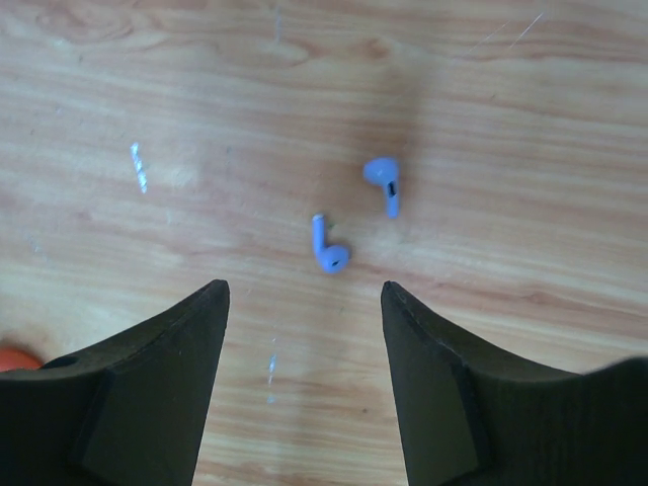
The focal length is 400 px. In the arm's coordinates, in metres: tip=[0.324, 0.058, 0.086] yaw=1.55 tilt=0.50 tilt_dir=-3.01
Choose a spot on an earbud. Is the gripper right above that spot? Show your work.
Earbud: pixel (331, 257)
Where the gripper would land: (319, 230)
Error right in the image ≈ 0.007 m
Error up in the image ≈ -0.014 m
Image right, in the arm's axes = (cos(yaw), sin(yaw)) = (cos(1.55), sin(1.55)) = (0.021, 1.000)
Image up, in the arm's axes = (-sin(yaw), cos(yaw)) = (-1.000, 0.021)
Move = error right × image right + error up × image up = 0.007 × (0.021, 1.000) + (-0.014) × (-1.000, 0.021) = (0.014, 0.007) m
Target = tip + move = (0.324, 0.058) + (0.014, 0.007) = (0.338, 0.065) m
Length of the move = √(0.014² + 0.007²) = 0.016 m
Lined up (within 0.02 m)? 0.016 < 0.02, so yes
